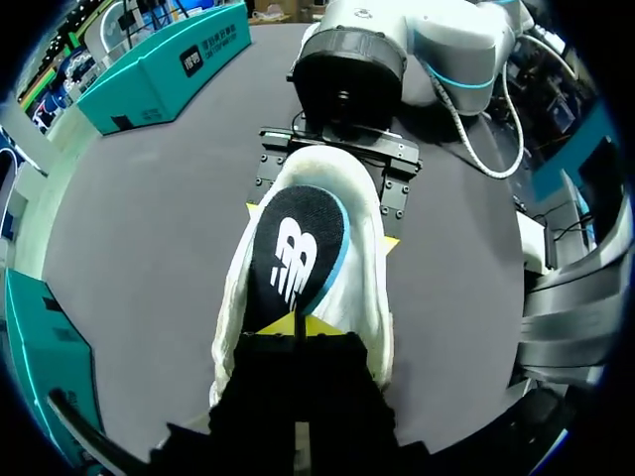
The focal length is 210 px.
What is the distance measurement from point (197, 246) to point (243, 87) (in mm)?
290

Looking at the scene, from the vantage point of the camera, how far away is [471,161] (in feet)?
0.813

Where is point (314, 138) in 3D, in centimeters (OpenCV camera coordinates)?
(0.4, -7.8, 15.4)

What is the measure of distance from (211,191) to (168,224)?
68 millimetres

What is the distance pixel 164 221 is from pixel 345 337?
0.781 ft

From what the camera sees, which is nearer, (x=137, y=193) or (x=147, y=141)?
(x=137, y=193)

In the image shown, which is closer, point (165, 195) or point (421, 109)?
point (165, 195)

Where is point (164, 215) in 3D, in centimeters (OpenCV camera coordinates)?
(-17.9, -2.6, 21.3)

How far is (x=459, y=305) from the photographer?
0.183 metres

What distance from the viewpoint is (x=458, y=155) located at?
0.819 ft

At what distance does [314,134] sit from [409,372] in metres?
0.240

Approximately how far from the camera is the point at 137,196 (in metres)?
0.222

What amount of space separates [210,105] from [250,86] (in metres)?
0.078

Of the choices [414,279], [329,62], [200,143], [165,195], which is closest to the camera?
[329,62]

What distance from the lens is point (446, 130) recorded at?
10.48 inches

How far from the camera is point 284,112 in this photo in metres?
0.265

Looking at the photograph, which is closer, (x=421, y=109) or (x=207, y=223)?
(x=207, y=223)

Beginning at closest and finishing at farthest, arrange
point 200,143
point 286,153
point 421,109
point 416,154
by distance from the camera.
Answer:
point 416,154 → point 286,153 → point 200,143 → point 421,109

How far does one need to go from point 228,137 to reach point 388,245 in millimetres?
244

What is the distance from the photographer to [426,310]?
183mm

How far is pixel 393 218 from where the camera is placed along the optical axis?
14.9 centimetres

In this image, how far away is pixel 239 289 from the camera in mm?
108

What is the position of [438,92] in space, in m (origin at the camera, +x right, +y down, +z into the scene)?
(0.182, -0.205, 0.203)
